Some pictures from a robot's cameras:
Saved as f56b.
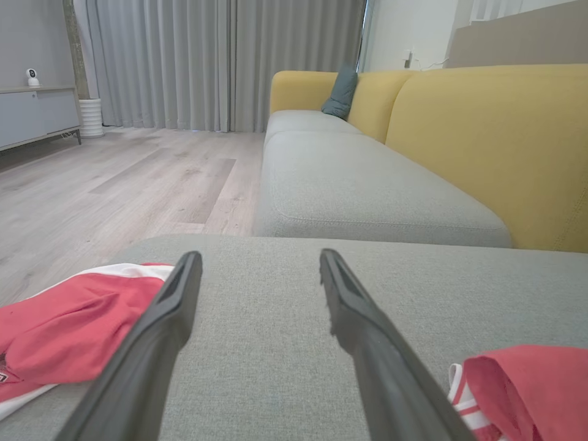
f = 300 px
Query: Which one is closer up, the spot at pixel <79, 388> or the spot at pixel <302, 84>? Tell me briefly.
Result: The spot at pixel <79, 388> is in front.
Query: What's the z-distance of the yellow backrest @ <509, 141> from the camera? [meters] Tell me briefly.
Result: About 0.80 m.
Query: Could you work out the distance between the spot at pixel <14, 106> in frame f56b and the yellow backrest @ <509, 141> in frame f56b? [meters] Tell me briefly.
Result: Around 2.65 m.
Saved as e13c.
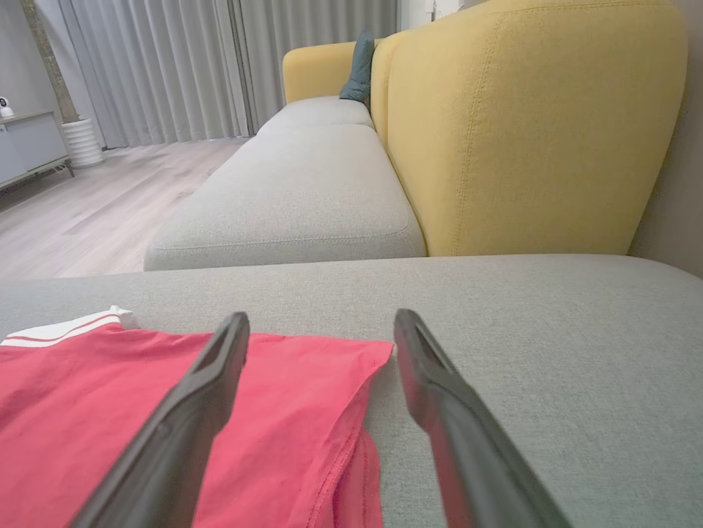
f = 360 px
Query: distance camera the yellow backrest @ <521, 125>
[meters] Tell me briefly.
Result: Looks like 0.52 m.
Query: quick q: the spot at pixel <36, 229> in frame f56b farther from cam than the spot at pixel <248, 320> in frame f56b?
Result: Yes
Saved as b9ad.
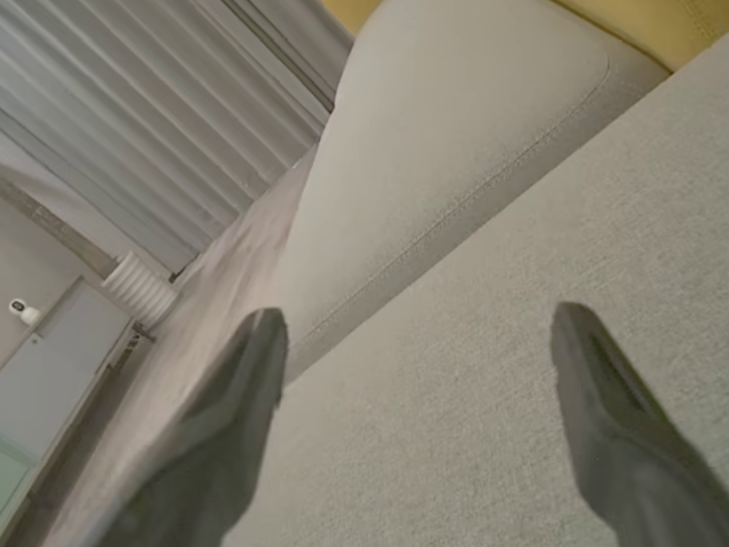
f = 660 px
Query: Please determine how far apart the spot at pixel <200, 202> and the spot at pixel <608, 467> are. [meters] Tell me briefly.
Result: I get 4.34 m.
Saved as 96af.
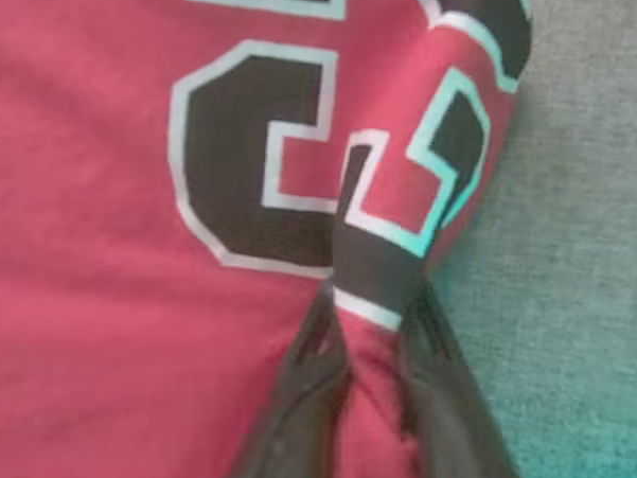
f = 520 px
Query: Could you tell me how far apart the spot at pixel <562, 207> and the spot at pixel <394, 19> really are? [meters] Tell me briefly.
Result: My estimate is 0.05 m.
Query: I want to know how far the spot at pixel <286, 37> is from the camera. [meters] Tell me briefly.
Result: Somewhere near 0.10 m.
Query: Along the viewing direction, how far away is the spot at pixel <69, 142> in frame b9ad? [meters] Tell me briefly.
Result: I'd estimate 4.12 m.
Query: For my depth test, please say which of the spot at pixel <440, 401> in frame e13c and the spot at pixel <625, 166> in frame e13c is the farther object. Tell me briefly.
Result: The spot at pixel <625, 166> in frame e13c is farther.
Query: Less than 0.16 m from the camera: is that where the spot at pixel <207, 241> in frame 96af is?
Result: Yes
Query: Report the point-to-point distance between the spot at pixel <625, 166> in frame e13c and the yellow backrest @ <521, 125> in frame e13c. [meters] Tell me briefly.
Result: Just about 0.17 m.
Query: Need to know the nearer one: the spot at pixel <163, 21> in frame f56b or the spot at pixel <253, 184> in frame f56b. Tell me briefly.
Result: Closer: the spot at pixel <253, 184> in frame f56b
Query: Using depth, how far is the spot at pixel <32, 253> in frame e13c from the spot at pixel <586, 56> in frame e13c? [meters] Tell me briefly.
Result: roughly 2.01 m
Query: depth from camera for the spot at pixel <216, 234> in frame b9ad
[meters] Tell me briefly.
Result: The camera is 4.36 m from the spot at pixel <216, 234> in frame b9ad.
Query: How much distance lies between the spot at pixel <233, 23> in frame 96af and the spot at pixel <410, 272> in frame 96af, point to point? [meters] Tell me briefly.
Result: Somewhere around 0.06 m.
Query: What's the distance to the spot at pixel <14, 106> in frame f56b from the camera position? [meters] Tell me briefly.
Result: It's 1.77 m away.
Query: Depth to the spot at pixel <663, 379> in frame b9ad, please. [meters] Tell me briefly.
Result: Depth: 0.24 m.
